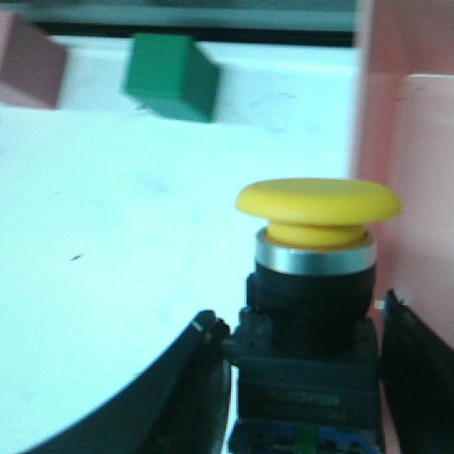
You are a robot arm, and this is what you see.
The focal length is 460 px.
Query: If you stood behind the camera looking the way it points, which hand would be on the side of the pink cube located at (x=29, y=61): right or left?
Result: left
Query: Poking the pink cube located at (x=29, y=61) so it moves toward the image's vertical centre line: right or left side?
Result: left
